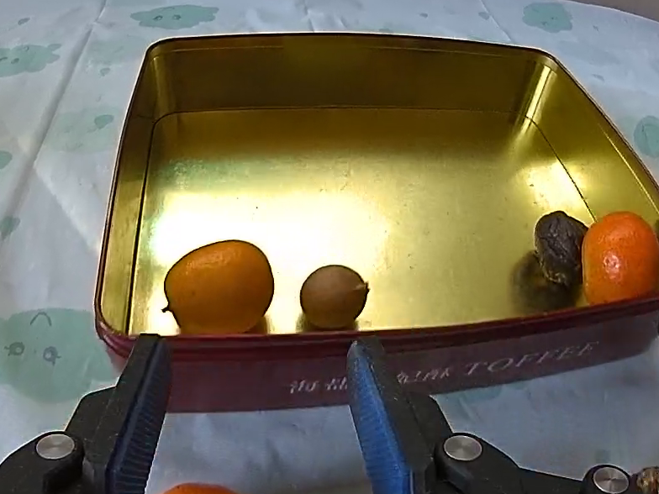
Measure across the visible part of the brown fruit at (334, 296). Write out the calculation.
True span ≈ 2.5 cm
Edge pixels: (300, 296), (366, 296)
Span in pixels = 366 − 300 = 66 px
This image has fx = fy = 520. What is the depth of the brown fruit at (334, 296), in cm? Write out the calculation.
Distance from the camera = focal length × true span / span in pixels = 520 × 2.5 / 66 = 19.7 cm
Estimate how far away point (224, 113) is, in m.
0.29
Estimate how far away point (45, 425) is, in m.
0.17
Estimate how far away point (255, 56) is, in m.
0.27
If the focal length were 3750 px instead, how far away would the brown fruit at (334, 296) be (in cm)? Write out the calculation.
Distance from the camera = focal length × true span / span in pixels = 3750 × 2.5 / 66 = 142.0 cm
